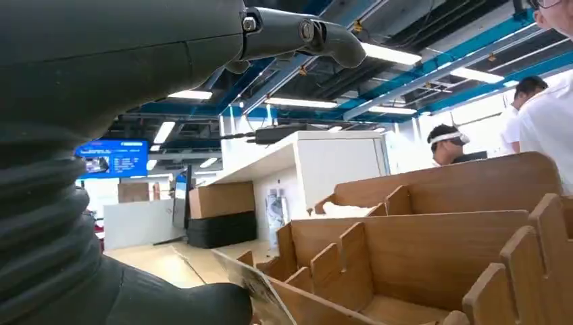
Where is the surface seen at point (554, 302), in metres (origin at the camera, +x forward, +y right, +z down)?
(0.114, 0.105, 0.054)

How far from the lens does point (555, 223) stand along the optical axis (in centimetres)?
11.9

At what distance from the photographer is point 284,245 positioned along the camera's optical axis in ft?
0.925

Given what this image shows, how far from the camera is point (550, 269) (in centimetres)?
11.4

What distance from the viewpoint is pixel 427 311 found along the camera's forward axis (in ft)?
0.533

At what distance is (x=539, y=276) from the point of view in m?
0.111

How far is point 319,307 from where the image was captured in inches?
5.07

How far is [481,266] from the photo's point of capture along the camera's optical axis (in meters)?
0.138

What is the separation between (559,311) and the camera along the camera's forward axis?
0.115m

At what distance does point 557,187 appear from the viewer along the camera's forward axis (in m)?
0.144
